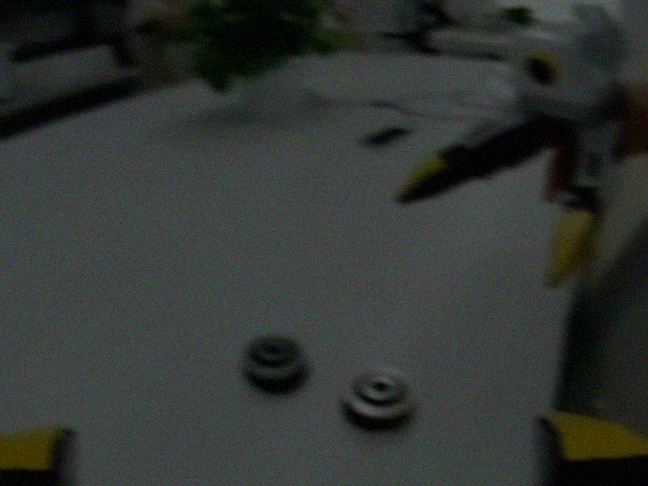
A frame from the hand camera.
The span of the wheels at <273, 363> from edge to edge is 4 centimeters.
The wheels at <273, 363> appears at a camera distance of 29 centimeters.
